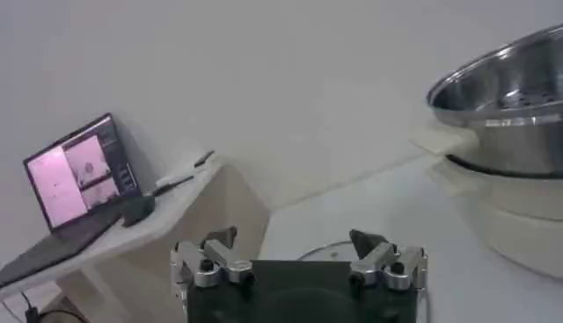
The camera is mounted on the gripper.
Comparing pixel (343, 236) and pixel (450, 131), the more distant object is pixel (343, 236).
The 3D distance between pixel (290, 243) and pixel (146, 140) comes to 20.3 inches.
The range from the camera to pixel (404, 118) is 27.6 inches.
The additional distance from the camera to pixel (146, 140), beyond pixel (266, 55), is 5.5 inches.
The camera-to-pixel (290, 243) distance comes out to 26.0 inches.
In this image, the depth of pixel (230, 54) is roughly 28.2 inches.
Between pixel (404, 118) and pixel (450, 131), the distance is 15.5 inches.
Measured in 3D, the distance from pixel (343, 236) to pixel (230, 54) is 19.8 inches.
